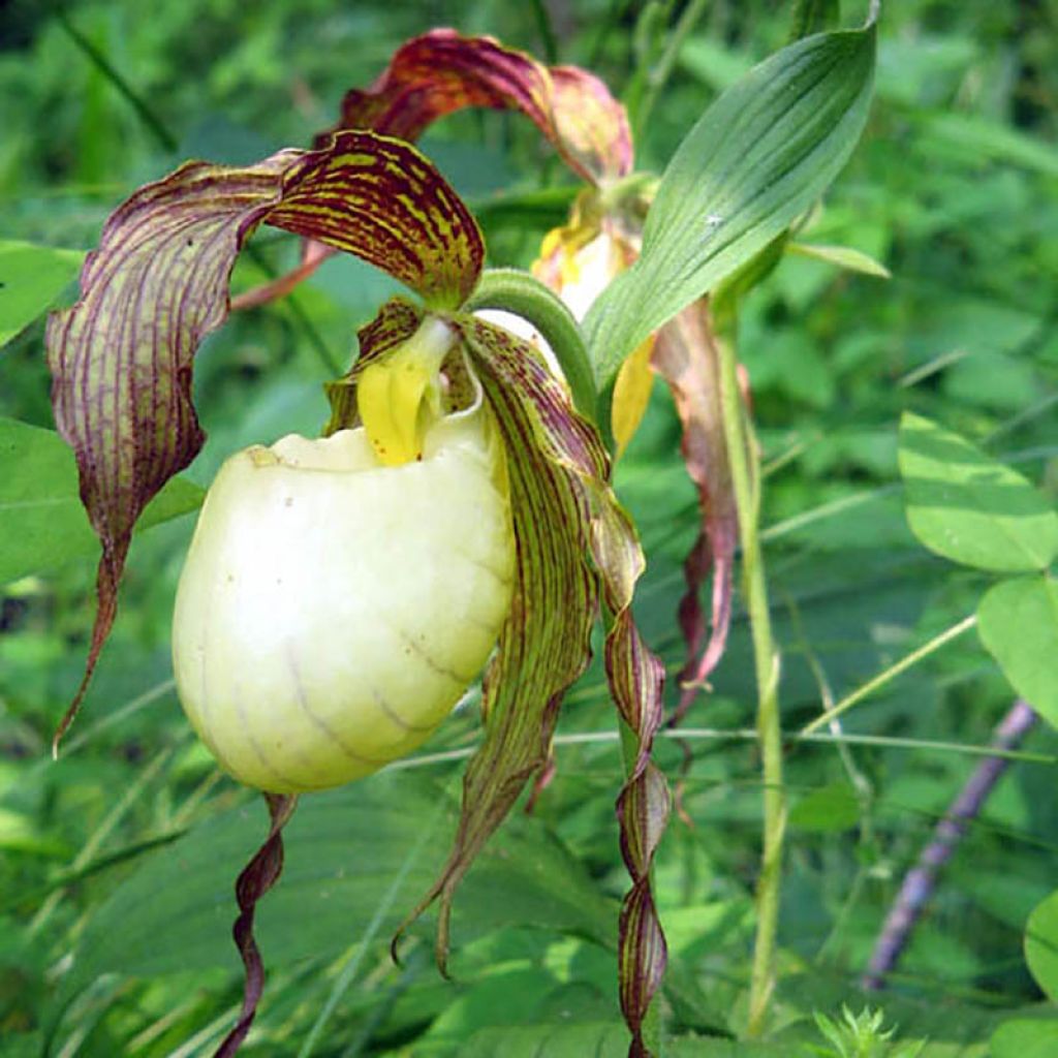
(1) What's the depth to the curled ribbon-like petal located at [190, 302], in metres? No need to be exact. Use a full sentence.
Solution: The curled ribbon-like petal located at [190, 302] is at a depth of 0.25 metres.
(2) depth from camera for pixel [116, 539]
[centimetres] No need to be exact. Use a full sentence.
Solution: Looking through the camera, pixel [116, 539] is about 25 centimetres away.
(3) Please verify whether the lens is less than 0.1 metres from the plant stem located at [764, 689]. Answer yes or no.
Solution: No
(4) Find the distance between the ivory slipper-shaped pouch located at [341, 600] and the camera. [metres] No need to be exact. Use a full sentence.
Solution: The ivory slipper-shaped pouch located at [341, 600] lies at roughly 0.26 metres from the camera.
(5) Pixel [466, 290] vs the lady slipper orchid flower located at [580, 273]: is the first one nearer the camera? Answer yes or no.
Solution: Yes
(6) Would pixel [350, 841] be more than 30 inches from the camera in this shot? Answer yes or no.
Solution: No
